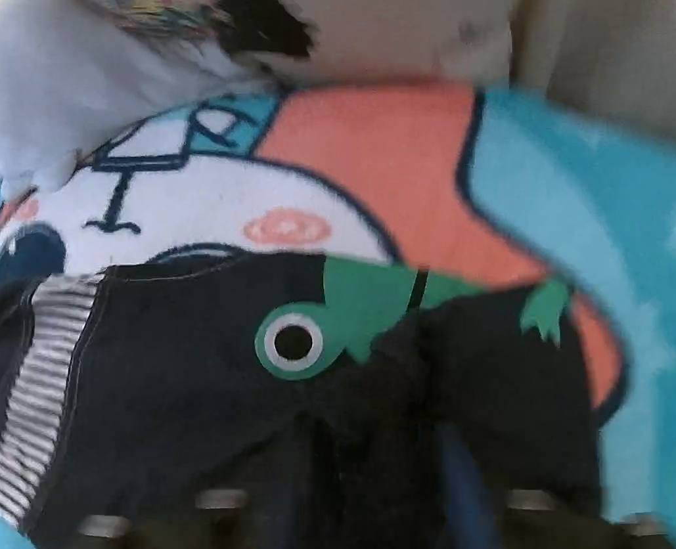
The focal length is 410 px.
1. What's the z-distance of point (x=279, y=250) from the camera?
It's roughly 18.7 centimetres from the lens.
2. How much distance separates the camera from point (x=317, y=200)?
About 21.9 centimetres from the camera.
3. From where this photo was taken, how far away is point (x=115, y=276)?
About 18.2 centimetres from the camera.
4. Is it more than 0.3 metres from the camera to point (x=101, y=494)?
No.
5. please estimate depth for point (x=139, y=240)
Point (x=139, y=240) sits about 22.4 centimetres away.
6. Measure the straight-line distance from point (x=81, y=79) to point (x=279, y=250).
22.1 centimetres or so.
